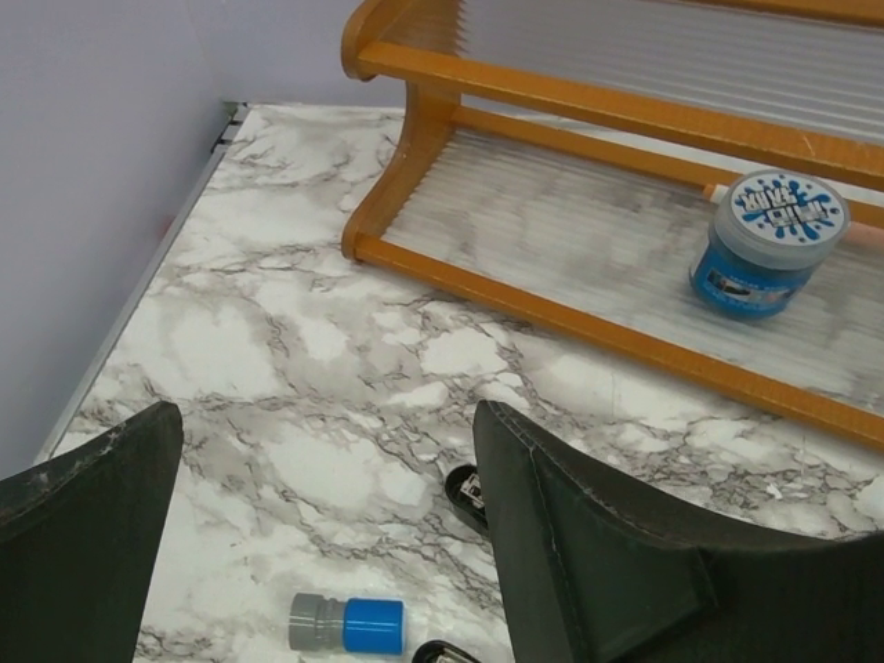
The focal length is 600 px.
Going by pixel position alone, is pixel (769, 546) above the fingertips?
No.

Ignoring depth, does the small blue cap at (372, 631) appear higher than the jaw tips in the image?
No.

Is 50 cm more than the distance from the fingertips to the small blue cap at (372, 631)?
yes

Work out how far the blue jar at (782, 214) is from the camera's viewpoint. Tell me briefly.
I'd say 34.3 cm.

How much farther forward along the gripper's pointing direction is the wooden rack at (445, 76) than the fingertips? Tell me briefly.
Around 25.2 cm to go.

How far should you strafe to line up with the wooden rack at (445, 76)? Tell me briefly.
Maybe 5.9 cm to the right.

